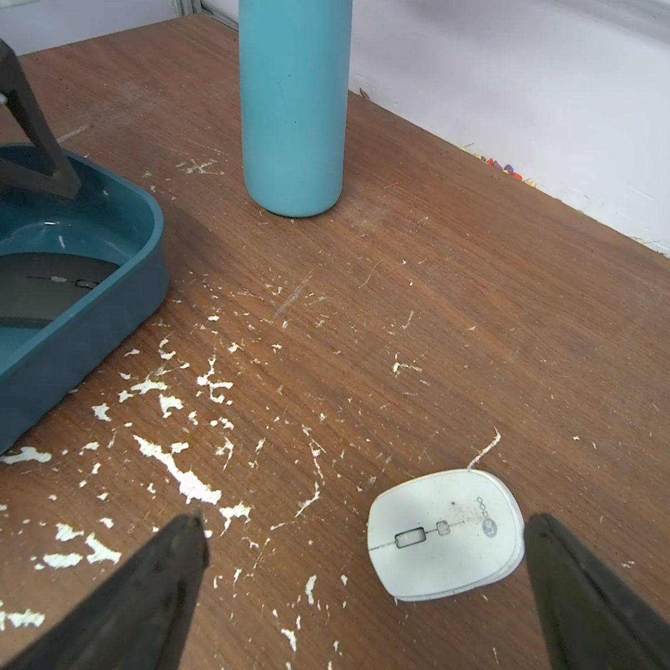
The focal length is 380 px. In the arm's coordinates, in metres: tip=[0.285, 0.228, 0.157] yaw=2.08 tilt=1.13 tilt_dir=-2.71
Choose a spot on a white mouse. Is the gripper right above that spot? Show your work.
White mouse: pixel (443, 522)
Where the gripper would land: (318, 597)
Offset right in the picture ≈ 0.069 m
Offset up in the picture ≈ 0.034 m
Picture right, in the arm's axes = (cos(yaw), sin(yaw)) = (cos(2.08), sin(2.08)) = (-0.487, 0.873)
Picture up, in the arm's axes = (-sin(yaw), cos(yaw)) = (-0.873, -0.487)
Move = offset right × picture right + offset up × picture up = 0.069 × (-0.487, 0.873) + 0.034 × (-0.873, -0.487) = (-0.063, 0.044) m
Target = tip + move = (0.285, 0.228) + (-0.063, 0.044) = (0.222, 0.272) m
Distance to move = √((-0.063)² + 0.044²) = 0.077 m
Lined up (within 0.02 m)? 0.077 ≥ 0.02, so no
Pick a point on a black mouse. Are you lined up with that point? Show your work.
Black mouse: pixel (19, 291)
Where the gripper would land: (318, 597)
Offset right in the picture ≈ -0.215 m
Offset up in the picture ≈ 0.154 m
Picture right, in the arm's axes = (cos(yaw), sin(yaw)) = (cos(2.08), sin(2.08)) = (-0.487, 0.873)
Picture up, in the arm's axes = (-sin(yaw), cos(yaw)) = (-0.873, -0.487)
Move = offset right × picture right + offset up × picture up = -0.215 × (-0.487, 0.873) + 0.154 × (-0.873, -0.487) = (-0.030, -0.263) m
Target = tip + move = (0.285, 0.228) + (-0.030, -0.263) = (0.255, -0.035) m
Distance to move = √((-0.030)² + (-0.263)²) = 0.265 m
Lined up (within 0.02 m)? 0.265 ≥ 0.02, so no
